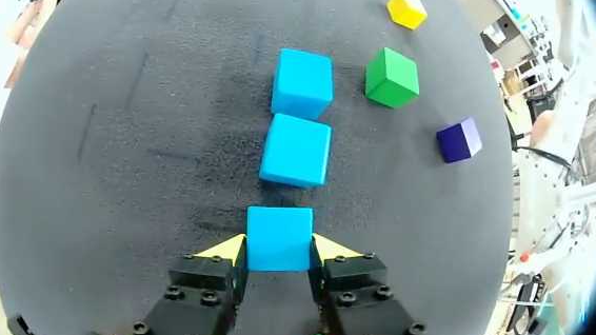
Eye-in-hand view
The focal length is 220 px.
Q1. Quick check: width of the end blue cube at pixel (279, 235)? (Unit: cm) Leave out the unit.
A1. 3.0

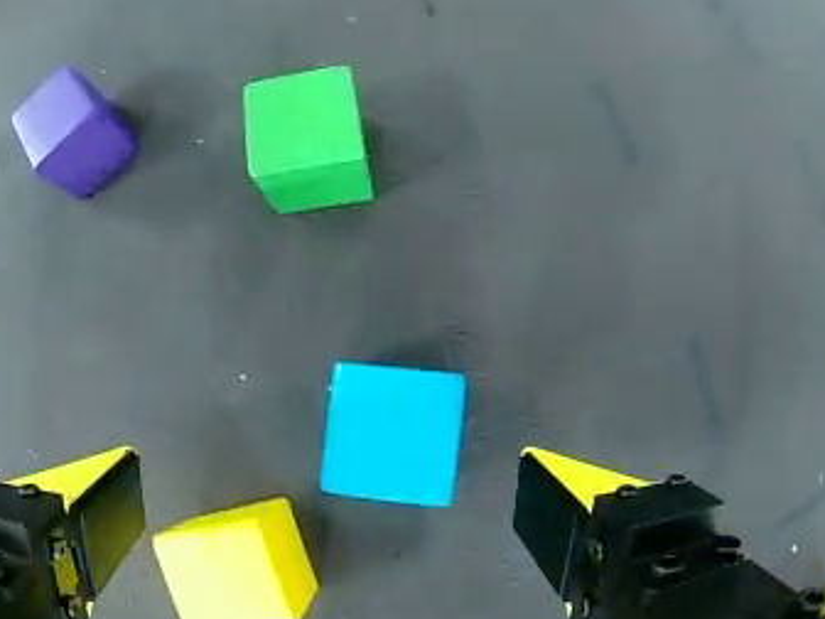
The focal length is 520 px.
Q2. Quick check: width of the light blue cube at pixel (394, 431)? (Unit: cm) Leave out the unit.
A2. 3.1

